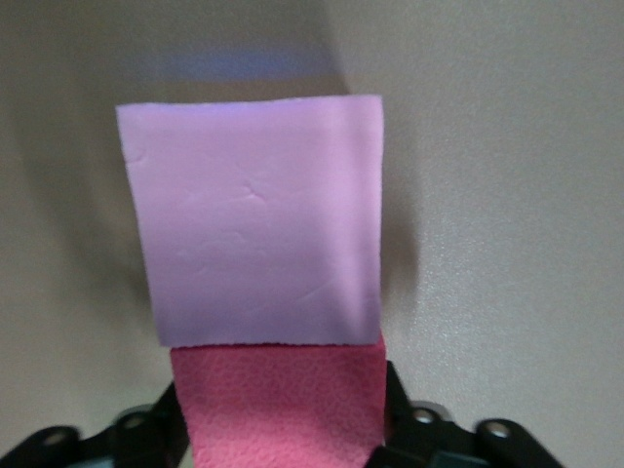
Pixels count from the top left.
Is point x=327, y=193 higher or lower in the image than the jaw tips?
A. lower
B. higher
B
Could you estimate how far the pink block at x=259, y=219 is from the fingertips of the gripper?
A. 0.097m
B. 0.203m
A
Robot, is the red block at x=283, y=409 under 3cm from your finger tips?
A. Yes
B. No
B
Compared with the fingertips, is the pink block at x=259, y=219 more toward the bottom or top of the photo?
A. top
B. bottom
A
